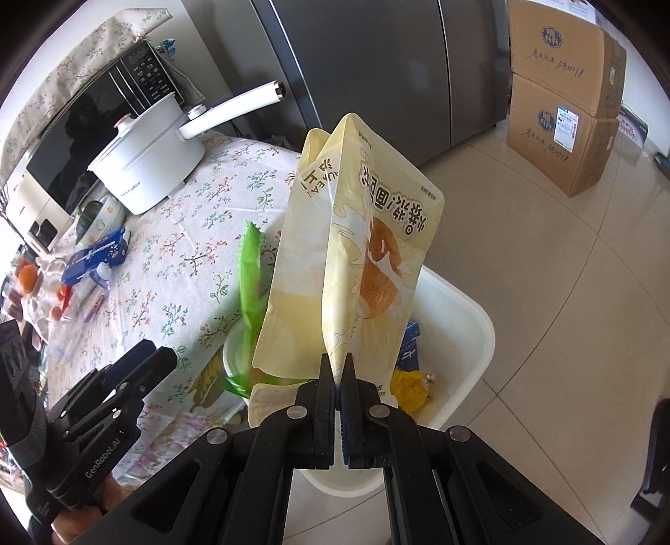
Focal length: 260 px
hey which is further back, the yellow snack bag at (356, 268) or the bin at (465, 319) bin
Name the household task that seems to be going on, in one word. Tidying
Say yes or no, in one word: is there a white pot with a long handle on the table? Yes
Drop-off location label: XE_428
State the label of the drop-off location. XE_428
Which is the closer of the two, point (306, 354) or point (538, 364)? point (306, 354)
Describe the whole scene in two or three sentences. A black gripper holds a pale yellow food package above a white plastic container that has some colorful wrappers in it. To the left, a table with a floral cloth holds a white pot, a microwave and assorted items, and another black gripper is visible in someone's hand. Grey cabinet-like doors and stacked cardboard boxes stand in the background on a tiled floor.
